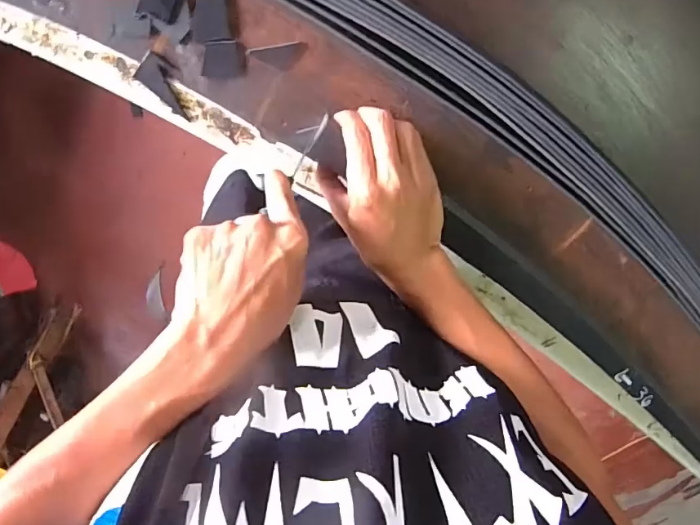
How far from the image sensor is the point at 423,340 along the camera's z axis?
370 millimetres

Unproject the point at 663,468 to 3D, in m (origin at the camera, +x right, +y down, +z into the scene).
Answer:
(1.560, 0.923, 1.913)

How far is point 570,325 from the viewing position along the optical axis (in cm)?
49.3

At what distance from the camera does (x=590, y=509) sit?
228 millimetres

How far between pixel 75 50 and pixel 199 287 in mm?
244

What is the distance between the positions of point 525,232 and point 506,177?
0.054 metres

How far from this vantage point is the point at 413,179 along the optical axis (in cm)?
36.4

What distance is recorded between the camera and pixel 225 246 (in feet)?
0.981

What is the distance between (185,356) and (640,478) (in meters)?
2.505

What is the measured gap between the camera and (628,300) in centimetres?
49.3

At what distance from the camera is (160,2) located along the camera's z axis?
1.089 ft

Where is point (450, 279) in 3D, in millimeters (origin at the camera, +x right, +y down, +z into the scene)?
(80, 13, 392)

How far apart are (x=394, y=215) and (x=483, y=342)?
12.1 cm

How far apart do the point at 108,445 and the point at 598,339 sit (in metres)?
0.490

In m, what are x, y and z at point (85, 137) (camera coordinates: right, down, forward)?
(-0.774, -0.386, 1.322)

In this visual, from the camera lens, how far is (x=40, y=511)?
0.226 metres

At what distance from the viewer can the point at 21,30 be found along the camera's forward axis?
33.2 cm
